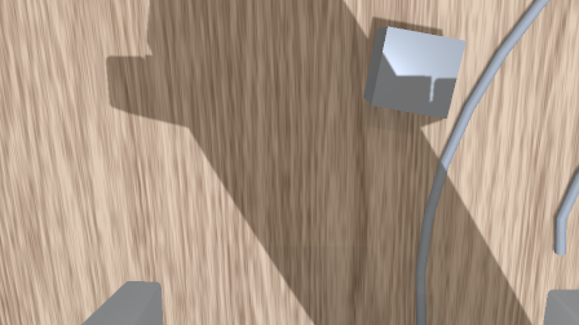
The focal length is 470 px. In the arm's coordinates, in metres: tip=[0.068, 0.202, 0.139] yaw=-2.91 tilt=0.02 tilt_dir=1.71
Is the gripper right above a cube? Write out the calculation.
Cube: at (412, 71)
Going straight down, the gripper lands at: (328, 155)
Error right in the image ≈ 0.032 m
Error up in the image ≈ 0.045 m
Image right, in the arm's axes = (cos(yaw), sin(yaw)) = (cos(-2.91), sin(-2.91)) = (-0.973, -0.230)
Image up, in the arm's axes = (-sin(yaw), cos(yaw)) = (0.230, -0.973)
Move = error right × image right + error up × image up = 0.032 × (-0.973, -0.230) + 0.045 × (0.230, -0.973) = (-0.021, -0.051) m
Goal = tip + move = (0.068, 0.202) + (-0.021, -0.051) = (0.047, 0.151) m
Distance to move = √((-0.021)² + (-0.051)²) = 0.055 m
Lined up (within 0.02 m)? 0.055 ≥ 0.02, so no
